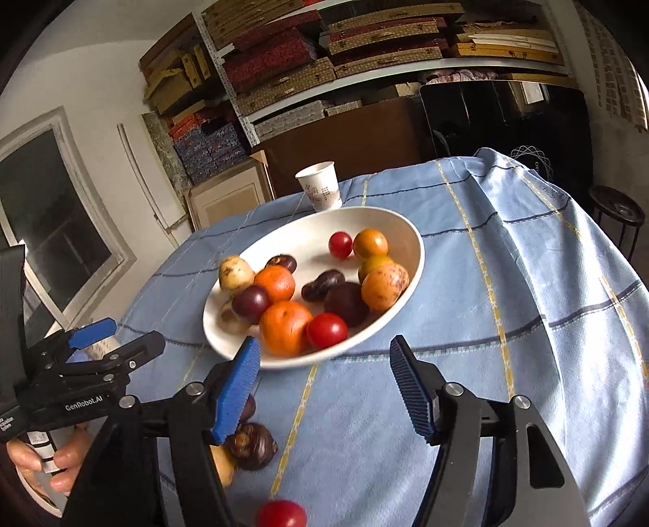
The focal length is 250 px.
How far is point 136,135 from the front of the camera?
1039mm

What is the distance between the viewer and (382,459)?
5.03 inches

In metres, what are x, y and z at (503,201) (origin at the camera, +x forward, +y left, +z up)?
(0.287, -0.258, 0.110)

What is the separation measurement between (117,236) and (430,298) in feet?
5.16

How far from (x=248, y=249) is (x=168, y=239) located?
1.37 m

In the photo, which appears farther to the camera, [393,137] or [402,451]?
[393,137]

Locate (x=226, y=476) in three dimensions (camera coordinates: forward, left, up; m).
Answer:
(0.129, 0.074, -0.148)

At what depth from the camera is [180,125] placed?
1248 mm

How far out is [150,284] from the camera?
497 mm

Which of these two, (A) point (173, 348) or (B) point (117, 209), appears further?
(B) point (117, 209)

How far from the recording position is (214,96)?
4.185ft

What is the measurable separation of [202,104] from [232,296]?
167.3 centimetres

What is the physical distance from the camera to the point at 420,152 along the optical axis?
1031 mm

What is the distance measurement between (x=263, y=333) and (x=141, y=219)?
151.0 centimetres

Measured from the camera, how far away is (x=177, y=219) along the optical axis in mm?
1434

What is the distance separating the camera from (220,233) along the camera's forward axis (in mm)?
595

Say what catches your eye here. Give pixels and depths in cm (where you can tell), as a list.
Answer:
- white bowl [418,251]: 22.5 cm
- dark brown fruit [254,446]: 14.2 cm
- paper cup [321,191]: 42.4 cm
- red tomato [281,514]

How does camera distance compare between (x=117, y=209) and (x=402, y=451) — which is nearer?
(x=402, y=451)
